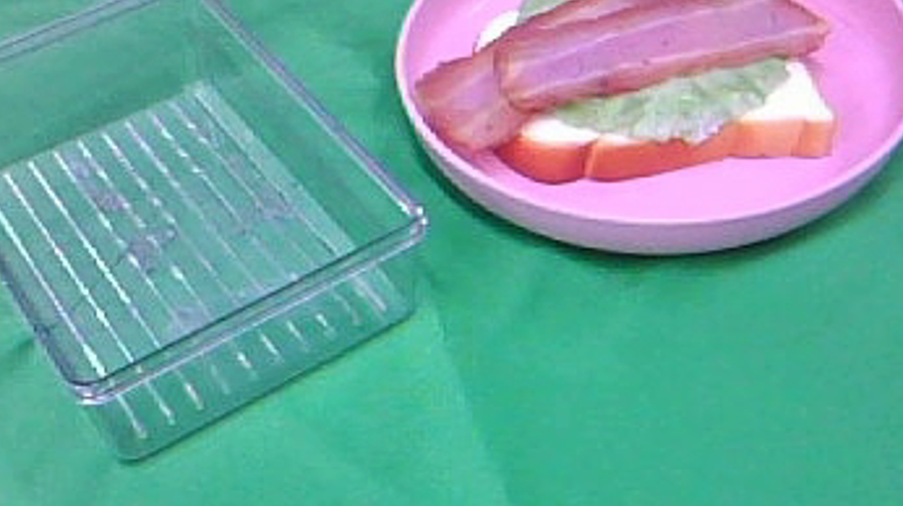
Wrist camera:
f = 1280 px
**Measure longest side of the bent reddish-brown bacon strip at <734, 22>.**
approx. 13.2 centimeters

**How far back from the lens is the bent reddish-brown bacon strip at <734, 22>?**
approx. 52.7 centimeters

